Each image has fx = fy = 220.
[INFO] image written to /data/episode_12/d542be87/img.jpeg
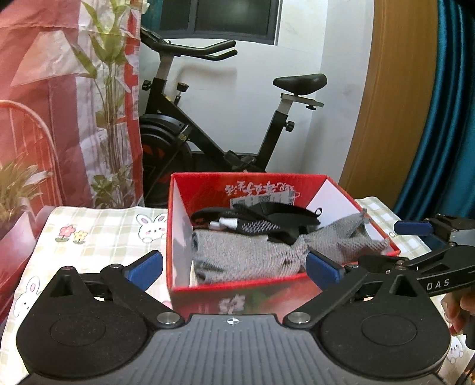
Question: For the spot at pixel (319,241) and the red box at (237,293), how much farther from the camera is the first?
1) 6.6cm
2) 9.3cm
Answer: 2

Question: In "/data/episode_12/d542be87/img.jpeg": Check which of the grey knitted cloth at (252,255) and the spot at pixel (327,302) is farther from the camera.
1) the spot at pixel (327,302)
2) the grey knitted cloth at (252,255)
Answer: 2

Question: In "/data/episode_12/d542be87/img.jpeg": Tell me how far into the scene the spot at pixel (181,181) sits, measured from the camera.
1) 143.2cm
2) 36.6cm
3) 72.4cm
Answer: 2

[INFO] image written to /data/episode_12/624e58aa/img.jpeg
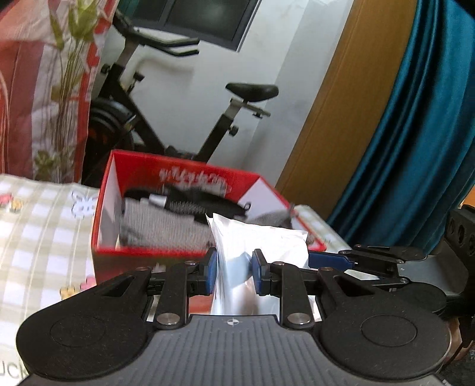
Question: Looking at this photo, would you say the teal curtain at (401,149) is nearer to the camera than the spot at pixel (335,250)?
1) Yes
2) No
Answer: 2

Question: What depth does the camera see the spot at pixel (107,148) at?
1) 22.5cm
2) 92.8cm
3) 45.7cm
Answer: 2

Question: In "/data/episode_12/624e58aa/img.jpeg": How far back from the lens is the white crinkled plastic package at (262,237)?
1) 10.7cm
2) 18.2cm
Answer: 2

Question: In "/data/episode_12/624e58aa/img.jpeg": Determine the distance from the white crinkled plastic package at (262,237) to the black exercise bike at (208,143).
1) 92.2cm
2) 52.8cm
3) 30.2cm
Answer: 1

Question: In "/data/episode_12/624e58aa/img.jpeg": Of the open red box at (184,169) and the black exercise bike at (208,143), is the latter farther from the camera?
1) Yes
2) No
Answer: 1

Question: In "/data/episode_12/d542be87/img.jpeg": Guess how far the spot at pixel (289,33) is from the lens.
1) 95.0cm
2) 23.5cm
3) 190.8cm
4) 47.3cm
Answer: 1

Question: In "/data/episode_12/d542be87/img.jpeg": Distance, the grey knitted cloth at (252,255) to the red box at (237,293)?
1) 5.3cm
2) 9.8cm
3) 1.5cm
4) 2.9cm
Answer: 1

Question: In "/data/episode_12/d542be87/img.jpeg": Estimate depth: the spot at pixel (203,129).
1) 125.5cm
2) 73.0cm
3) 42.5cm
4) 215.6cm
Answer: 1

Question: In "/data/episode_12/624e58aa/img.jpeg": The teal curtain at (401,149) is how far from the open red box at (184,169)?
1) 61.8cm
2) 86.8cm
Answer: 2

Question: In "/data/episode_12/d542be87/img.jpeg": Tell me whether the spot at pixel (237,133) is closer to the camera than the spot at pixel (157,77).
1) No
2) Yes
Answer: 1

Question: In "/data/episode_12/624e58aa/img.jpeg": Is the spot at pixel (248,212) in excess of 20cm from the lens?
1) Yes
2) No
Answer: 1

